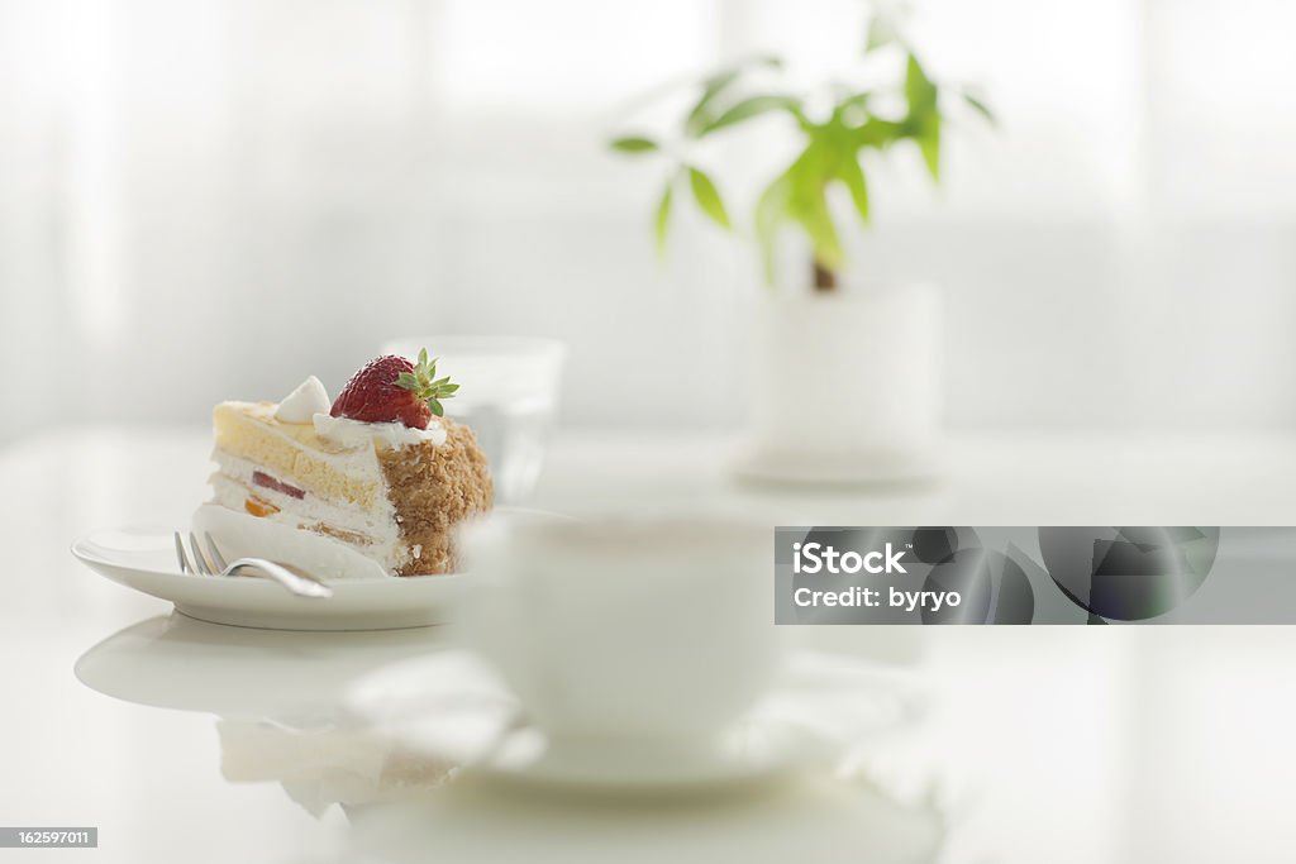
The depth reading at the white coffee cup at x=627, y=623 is 58.9 centimetres.
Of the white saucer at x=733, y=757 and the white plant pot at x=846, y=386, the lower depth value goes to the white saucer.
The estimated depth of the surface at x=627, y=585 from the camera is 58.8 centimetres.
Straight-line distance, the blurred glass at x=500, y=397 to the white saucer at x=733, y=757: 43.5 centimetres.
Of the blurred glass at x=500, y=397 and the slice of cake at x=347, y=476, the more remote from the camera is the blurred glass.
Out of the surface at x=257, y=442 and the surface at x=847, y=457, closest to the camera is the surface at x=257, y=442.
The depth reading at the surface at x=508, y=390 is 101.6 centimetres.
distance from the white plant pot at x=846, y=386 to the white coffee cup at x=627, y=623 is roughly 54.5 centimetres
